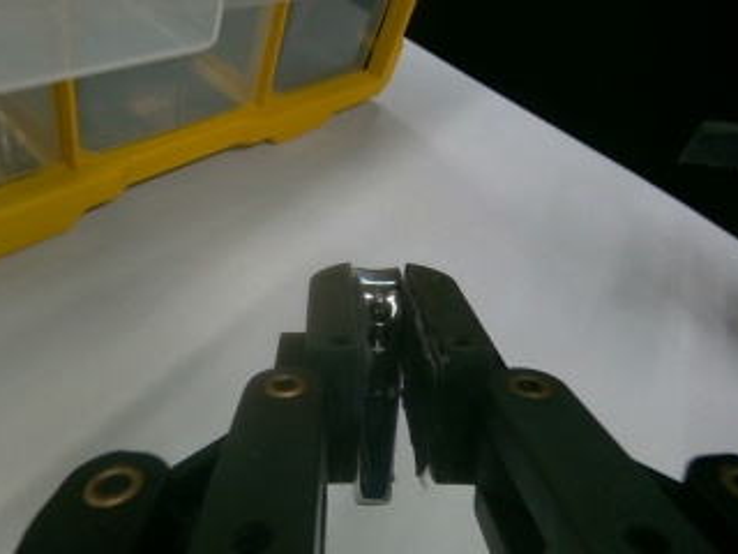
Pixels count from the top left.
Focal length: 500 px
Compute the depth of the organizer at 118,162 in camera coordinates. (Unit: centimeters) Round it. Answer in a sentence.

From the viewpoint of this photo, the organizer at 118,162 is 23 cm away.

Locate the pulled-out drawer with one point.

14,45

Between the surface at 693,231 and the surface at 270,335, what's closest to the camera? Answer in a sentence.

Comparing the surface at 693,231 and the surface at 270,335, the smaller distance from the camera belongs to the surface at 270,335.

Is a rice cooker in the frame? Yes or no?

No

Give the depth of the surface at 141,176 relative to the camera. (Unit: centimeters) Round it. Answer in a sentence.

Measured from the camera, the surface at 141,176 is 24 cm away.

